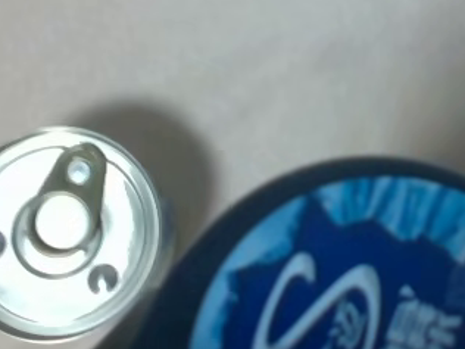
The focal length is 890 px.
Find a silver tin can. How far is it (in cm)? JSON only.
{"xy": [64, 240], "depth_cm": 28.0}
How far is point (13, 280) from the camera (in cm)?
27.8
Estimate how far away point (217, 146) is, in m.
0.319
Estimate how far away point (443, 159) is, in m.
0.316
